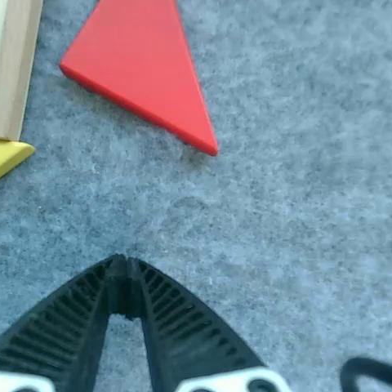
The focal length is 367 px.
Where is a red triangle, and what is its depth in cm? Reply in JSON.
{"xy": [139, 69], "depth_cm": 13.5}
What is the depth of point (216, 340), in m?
0.089
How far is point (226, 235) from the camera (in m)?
0.133
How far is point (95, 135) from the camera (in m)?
0.141
